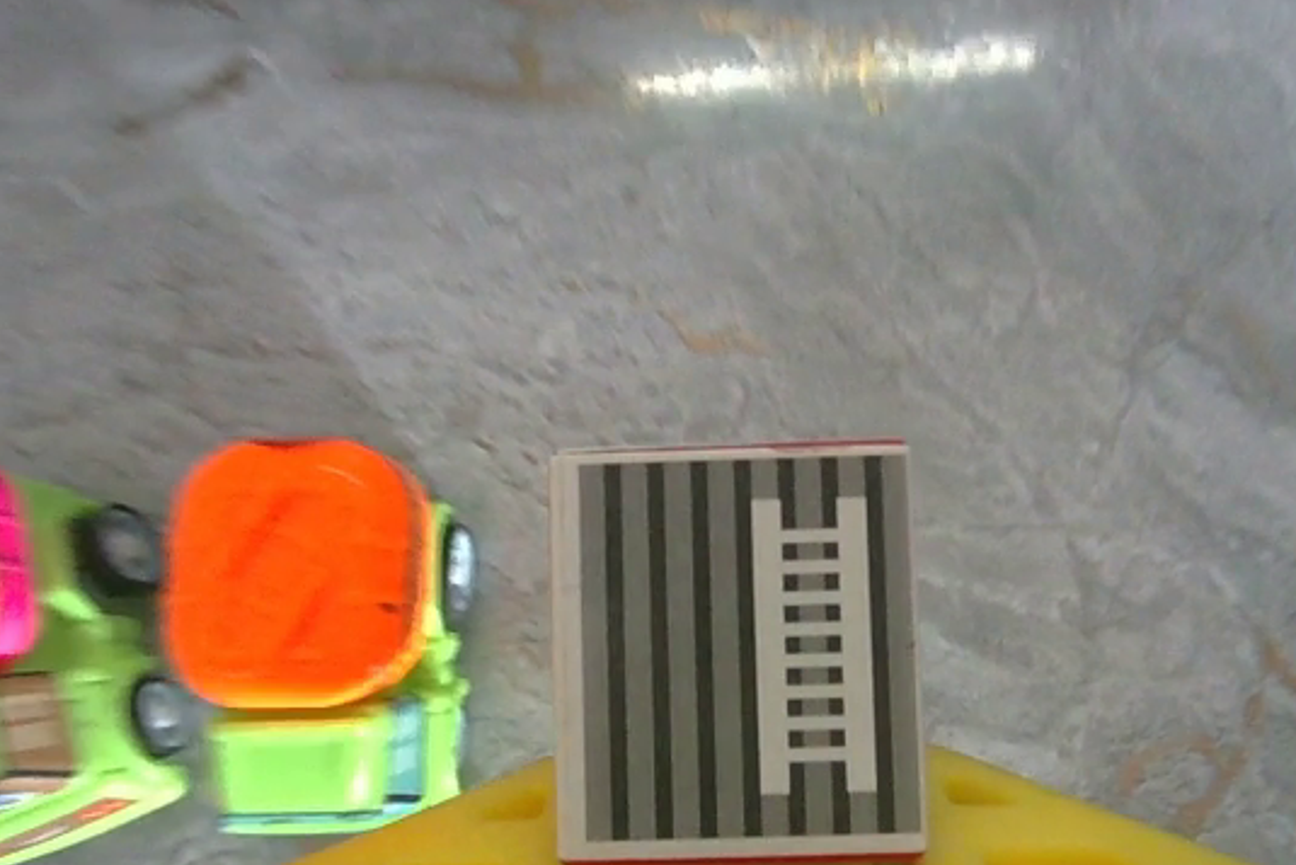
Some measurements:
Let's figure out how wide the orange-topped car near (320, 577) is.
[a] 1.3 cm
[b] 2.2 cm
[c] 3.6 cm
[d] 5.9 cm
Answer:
c
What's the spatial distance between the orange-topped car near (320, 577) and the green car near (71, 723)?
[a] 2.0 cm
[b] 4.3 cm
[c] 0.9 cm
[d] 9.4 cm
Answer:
b
